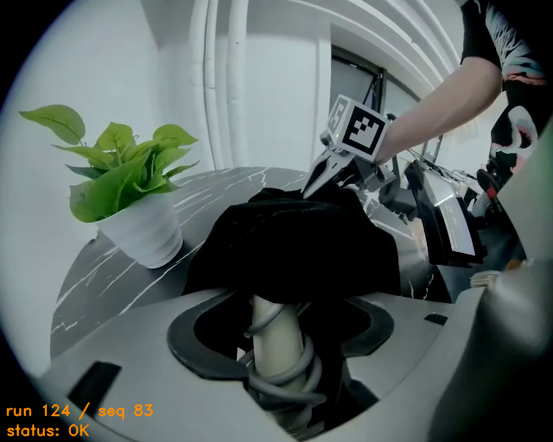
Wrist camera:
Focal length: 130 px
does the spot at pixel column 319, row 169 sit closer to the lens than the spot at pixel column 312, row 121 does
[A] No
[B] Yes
B

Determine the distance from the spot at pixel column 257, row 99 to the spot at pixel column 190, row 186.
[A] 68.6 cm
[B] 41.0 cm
A

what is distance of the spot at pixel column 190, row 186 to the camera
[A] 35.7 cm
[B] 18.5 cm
A

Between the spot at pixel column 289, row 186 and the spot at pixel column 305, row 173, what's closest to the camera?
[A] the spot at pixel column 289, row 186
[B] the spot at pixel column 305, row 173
A

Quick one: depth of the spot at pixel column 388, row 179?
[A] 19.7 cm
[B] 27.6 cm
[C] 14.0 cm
A

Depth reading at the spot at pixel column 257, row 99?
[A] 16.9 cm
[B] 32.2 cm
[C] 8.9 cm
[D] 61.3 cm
D

